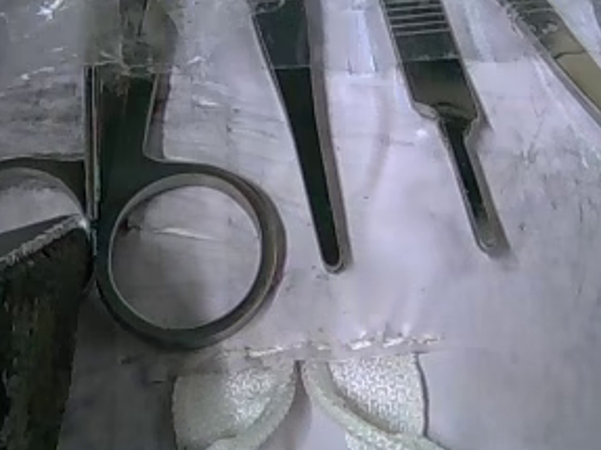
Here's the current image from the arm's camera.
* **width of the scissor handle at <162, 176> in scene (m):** 0.023
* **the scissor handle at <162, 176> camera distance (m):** 0.108
